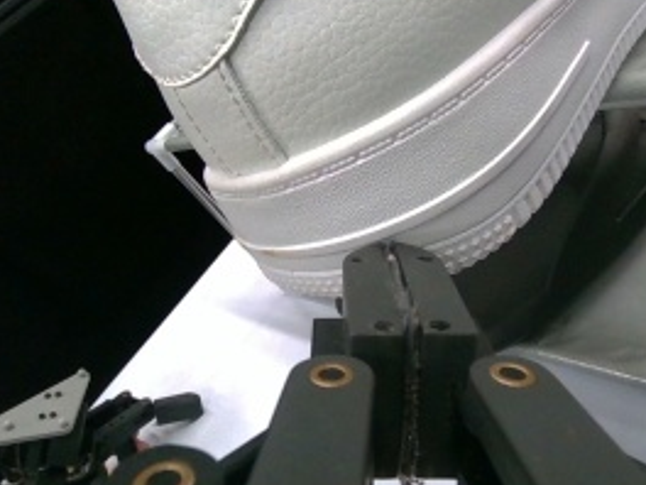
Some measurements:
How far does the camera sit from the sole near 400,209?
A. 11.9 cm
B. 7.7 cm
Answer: A
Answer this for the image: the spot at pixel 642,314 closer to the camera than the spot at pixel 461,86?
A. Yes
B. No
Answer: B
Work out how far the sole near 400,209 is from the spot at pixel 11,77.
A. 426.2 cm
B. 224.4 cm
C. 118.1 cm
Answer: C
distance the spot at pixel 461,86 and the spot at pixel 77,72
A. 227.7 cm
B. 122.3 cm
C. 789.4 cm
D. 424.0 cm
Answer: B
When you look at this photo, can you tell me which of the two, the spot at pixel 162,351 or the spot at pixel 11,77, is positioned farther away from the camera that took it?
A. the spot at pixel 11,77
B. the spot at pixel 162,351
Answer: A
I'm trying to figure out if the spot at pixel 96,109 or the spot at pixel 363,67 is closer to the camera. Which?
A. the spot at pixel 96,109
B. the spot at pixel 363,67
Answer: B
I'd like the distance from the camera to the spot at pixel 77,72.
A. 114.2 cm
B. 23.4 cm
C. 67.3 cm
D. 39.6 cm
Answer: A
